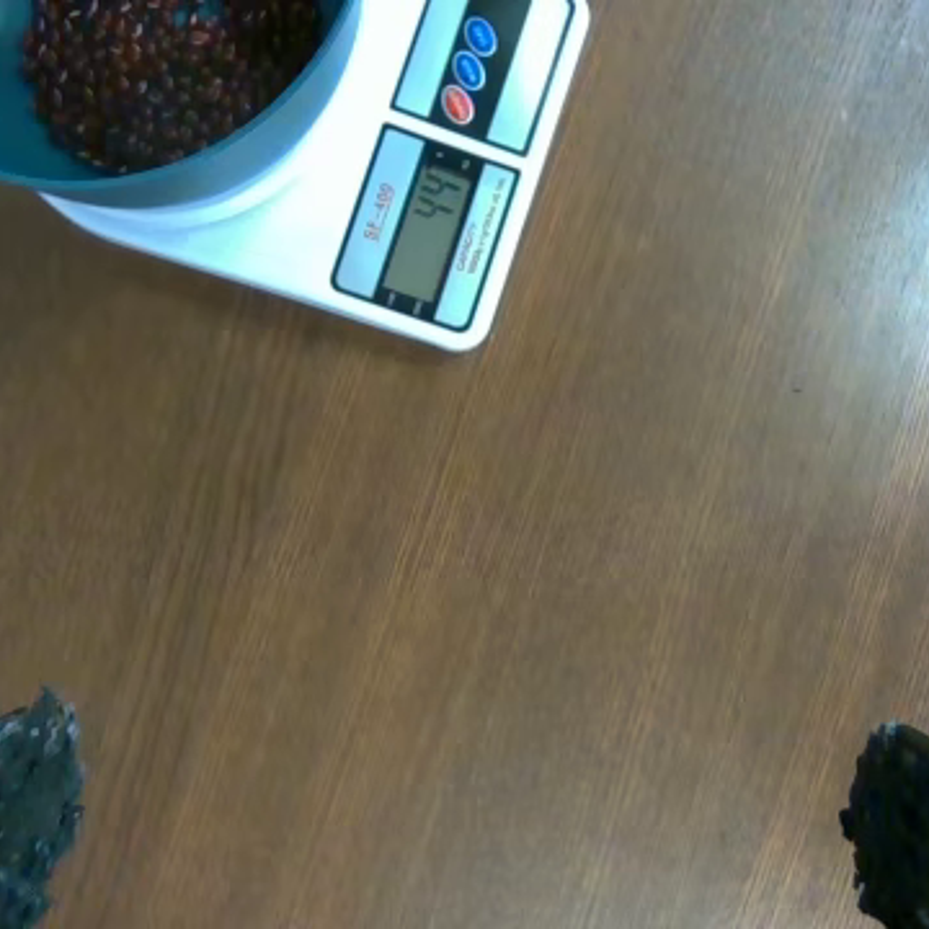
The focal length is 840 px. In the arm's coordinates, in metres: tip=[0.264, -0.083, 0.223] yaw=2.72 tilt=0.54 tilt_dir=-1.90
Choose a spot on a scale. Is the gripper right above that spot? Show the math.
Scale: pixel (370, 228)
Where the gripper would land: (508, 600)
Error right in the picture ≈ -0.054 m
Error up in the picture ≈ 0.141 m
Picture right, in the arm's axes = (cos(yaw), sin(yaw)) = (cos(2.72), sin(2.72)) = (-0.912, 0.409)
Picture up, in the arm's axes = (-sin(yaw), cos(yaw)) = (-0.409, -0.912)
Move = error right × picture right + error up × picture up = -0.054 × (-0.912, 0.409) + 0.141 × (-0.409, -0.912) = (-0.008, -0.151) m
Goal = tip + move = (0.264, -0.083) + (-0.008, -0.151) = (0.256, -0.234) m
Distance to move = √((-0.008)² + (-0.151)²) = 0.151 m
Lined up (within 0.02 m)? 0.151 ≥ 0.02, so no
